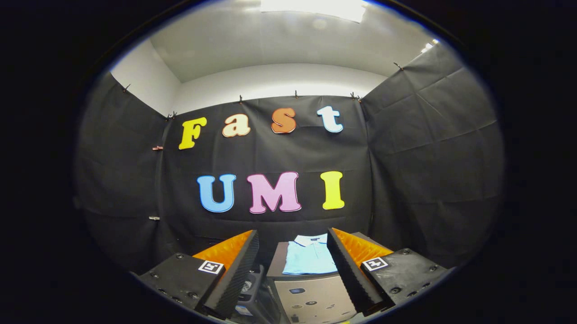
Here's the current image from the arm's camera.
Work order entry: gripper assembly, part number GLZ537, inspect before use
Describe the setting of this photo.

It is an indoor space enclosed by black cloth hangings with colourful letters on them.

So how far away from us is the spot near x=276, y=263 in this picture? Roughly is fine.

roughly 366 millimetres

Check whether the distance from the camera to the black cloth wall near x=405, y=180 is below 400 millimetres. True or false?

false

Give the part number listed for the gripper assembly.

GLZ537

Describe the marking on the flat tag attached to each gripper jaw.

a black and white square code

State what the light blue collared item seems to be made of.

It seems to be made of fabric.

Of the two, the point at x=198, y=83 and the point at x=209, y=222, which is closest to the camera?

the point at x=209, y=222

